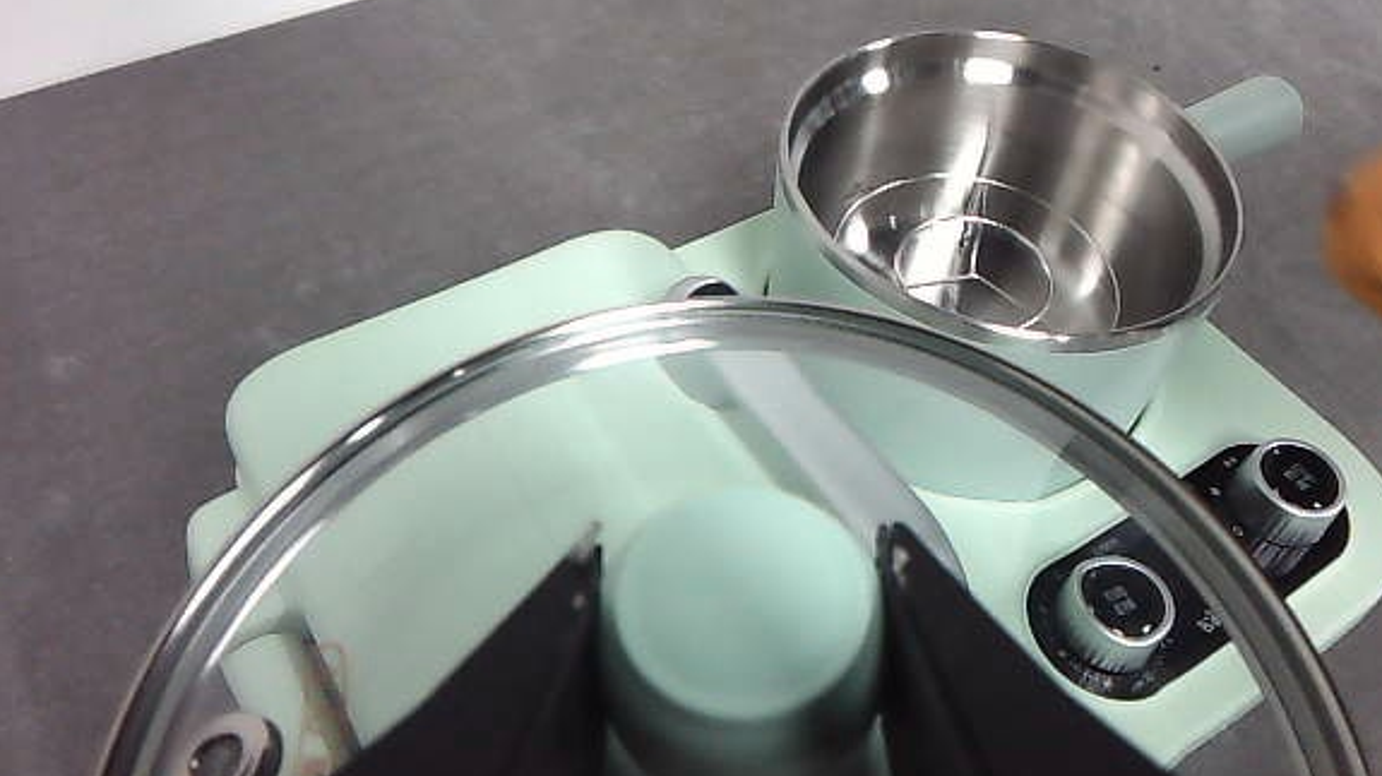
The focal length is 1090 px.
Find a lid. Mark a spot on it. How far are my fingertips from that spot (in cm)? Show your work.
Where the fingertips would meet: at (750, 570), depth: about 12.3 cm
Lid: at (368, 621), depth: about 29.2 cm
Forward = object depth - fingertip depth = 29.2 - 12.3 = 16.9 cm
Right of the fingertips: about -10.0 cm
Down from the fingertips: about 5.4 cm
Distance = sqrt(forward^2 + right^2 + down^2) = sqrt(16.9^2 + (-10.0)^2 + 5.4^2) = 20.4 cm
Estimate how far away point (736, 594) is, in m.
0.103
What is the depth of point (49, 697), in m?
0.374
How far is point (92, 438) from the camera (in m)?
0.443
